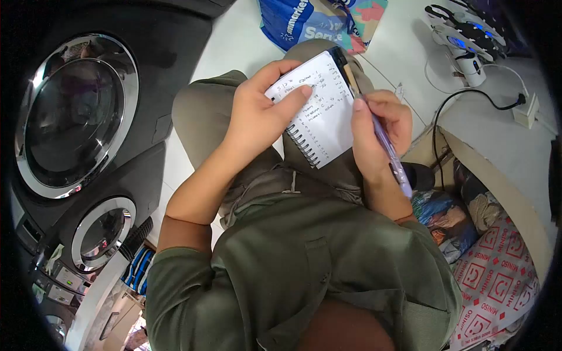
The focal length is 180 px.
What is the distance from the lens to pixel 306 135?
0.22 meters

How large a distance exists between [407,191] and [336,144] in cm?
11.3

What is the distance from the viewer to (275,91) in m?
0.18

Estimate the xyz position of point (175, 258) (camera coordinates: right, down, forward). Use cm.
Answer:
(-13.5, 10.3, 18.3)

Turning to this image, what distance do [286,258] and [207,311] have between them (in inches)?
4.22

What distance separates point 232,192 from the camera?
36.3 cm

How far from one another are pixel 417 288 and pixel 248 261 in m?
0.20

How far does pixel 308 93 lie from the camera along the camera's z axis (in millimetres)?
180

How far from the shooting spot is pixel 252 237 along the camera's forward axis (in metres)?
0.20

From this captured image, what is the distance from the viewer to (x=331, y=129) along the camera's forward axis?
22.0cm

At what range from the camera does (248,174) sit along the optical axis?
1.193ft

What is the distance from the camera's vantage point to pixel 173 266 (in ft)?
0.56

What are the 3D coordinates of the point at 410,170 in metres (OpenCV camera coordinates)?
(0.482, -0.023, 0.548)

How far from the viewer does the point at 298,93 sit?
17.5 centimetres

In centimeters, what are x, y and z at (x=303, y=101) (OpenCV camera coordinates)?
(2.3, -7.8, 17.8)
